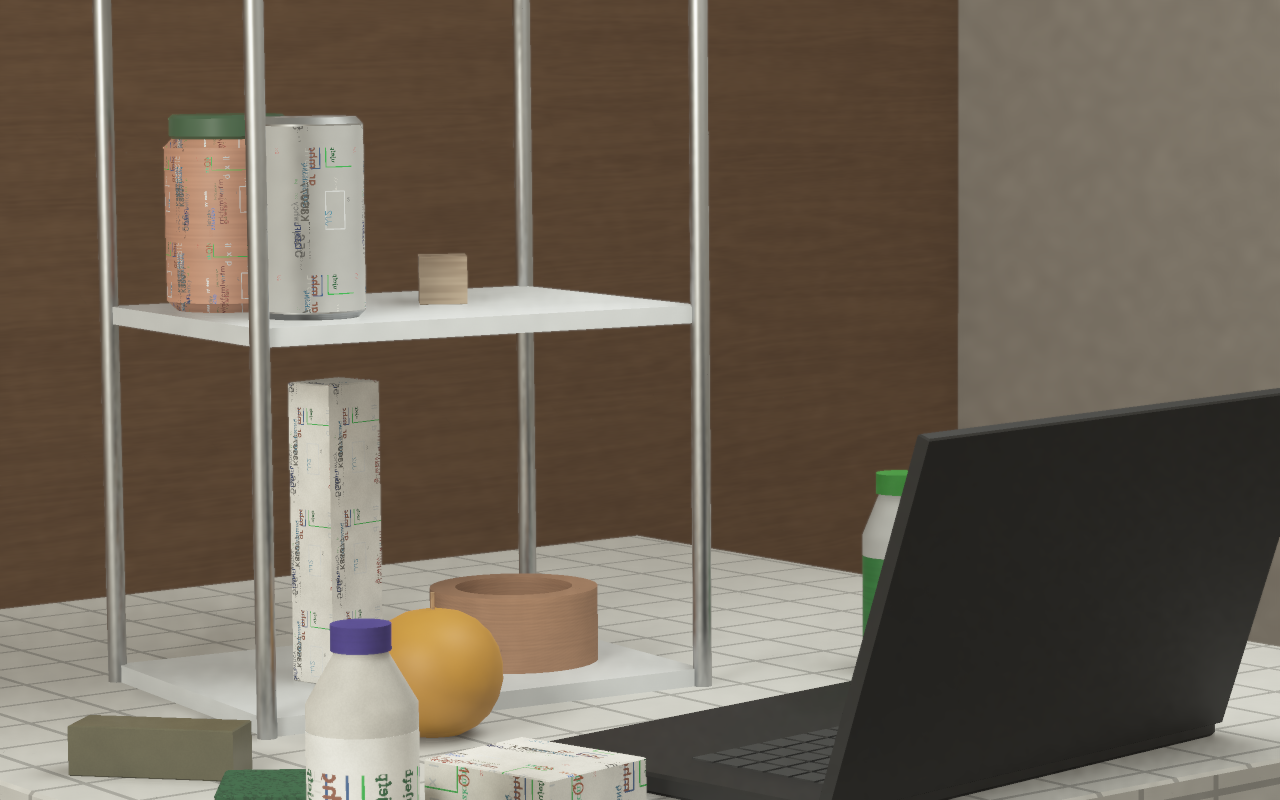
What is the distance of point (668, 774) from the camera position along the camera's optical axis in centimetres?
190.9

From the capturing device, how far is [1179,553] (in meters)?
1.96

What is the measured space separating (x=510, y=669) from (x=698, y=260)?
285 mm

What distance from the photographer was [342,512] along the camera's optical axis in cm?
217.9

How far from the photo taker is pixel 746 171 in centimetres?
593.8

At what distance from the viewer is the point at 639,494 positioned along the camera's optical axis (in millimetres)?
5809

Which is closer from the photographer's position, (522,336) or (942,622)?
(942,622)

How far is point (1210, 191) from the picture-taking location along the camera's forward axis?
19.472 feet

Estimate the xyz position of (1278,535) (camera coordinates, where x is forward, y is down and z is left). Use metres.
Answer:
(2.025, 0.078, -0.369)

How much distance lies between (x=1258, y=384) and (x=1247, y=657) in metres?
3.63

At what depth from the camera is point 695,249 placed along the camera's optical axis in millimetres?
2205

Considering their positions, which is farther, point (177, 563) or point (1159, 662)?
point (177, 563)

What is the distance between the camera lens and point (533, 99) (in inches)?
219.79

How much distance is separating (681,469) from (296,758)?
12.680 feet

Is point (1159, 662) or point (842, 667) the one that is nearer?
point (1159, 662)

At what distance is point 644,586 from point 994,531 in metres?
0.85

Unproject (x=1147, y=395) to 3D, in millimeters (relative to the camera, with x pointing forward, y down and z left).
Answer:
(6063, -8, -877)
